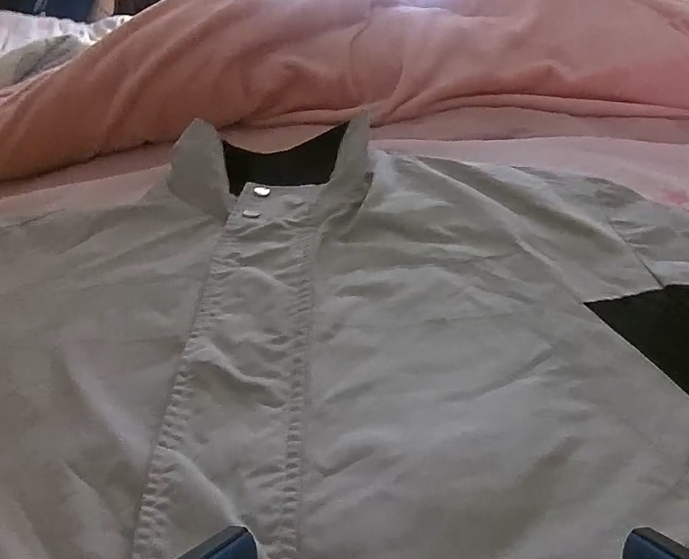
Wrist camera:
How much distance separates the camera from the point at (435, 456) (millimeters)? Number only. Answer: 227
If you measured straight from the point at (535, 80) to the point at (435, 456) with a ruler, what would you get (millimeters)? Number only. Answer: 584
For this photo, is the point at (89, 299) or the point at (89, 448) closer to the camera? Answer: point at (89, 448)
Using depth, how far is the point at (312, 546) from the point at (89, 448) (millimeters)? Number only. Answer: 113
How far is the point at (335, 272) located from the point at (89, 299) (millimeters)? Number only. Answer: 146
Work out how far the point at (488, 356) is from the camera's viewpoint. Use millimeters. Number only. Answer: 277
